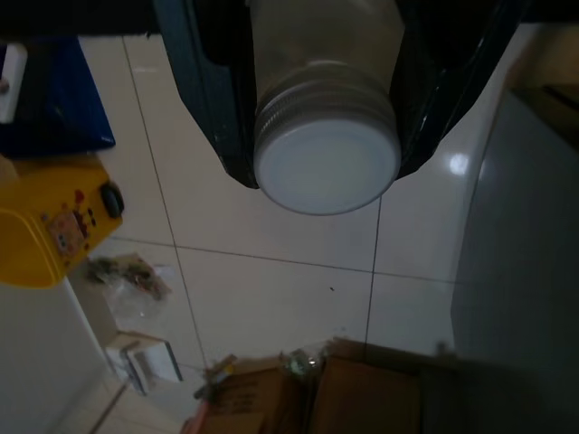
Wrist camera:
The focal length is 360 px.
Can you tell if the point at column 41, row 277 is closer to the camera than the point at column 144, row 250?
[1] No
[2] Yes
2
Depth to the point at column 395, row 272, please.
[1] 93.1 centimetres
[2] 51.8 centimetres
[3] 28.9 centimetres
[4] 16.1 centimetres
1
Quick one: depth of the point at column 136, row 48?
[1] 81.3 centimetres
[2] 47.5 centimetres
1
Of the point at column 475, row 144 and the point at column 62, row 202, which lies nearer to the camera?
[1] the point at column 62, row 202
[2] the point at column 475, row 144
2
